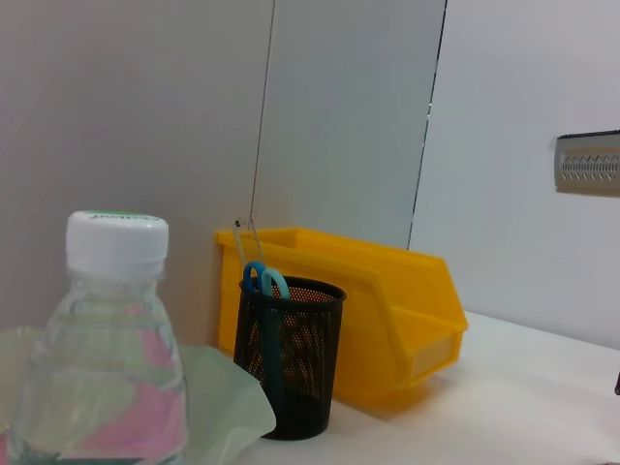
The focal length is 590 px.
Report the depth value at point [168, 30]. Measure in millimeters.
490 mm
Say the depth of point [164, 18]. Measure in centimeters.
48.4 cm
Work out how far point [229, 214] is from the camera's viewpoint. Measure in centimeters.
59.2 cm
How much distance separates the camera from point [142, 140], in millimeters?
488 mm
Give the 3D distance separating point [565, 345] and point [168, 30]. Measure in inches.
25.0 in
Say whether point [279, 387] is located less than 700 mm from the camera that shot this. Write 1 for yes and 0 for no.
1
